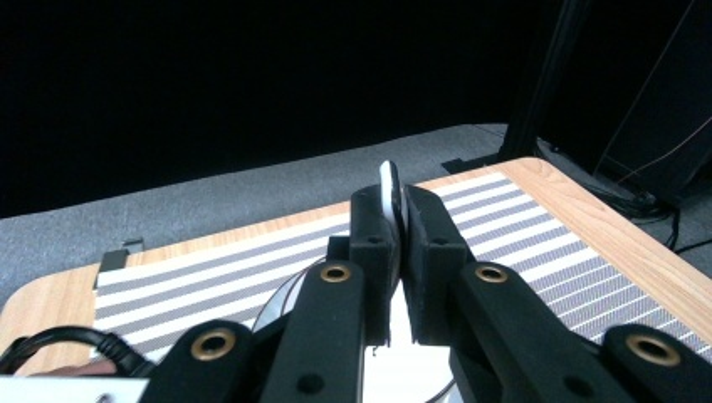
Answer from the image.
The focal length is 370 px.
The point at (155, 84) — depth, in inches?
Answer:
About 40.8in.
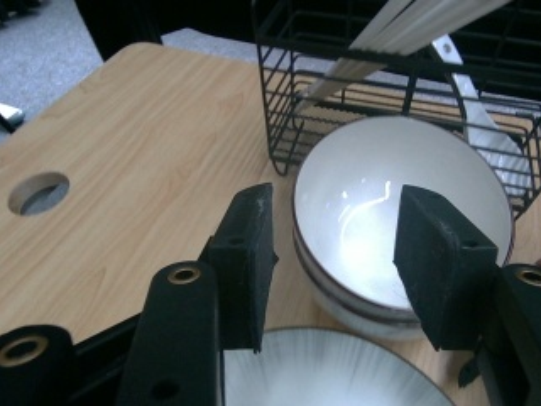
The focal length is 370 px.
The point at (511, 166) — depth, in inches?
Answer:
About 9.6in.
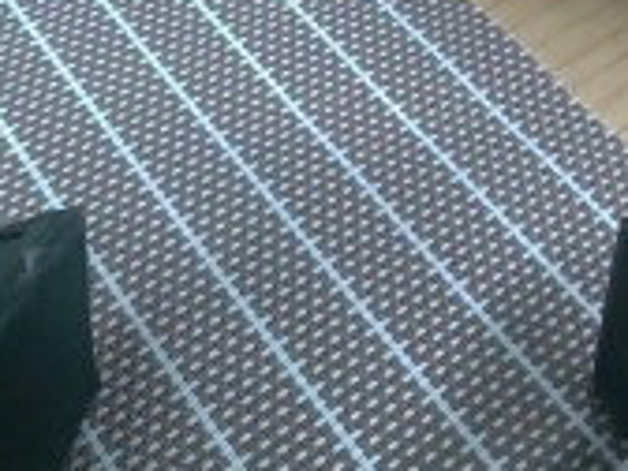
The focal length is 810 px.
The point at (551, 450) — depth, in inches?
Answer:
About 4.0in.
